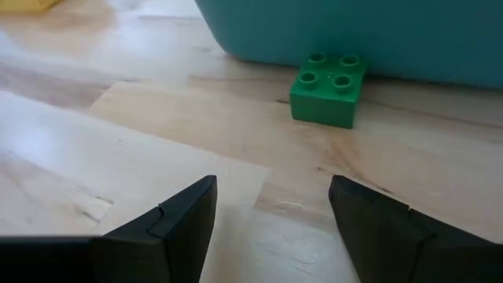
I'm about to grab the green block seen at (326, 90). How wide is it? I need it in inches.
roughly 1.3 in
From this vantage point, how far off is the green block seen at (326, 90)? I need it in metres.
roughly 0.126 m
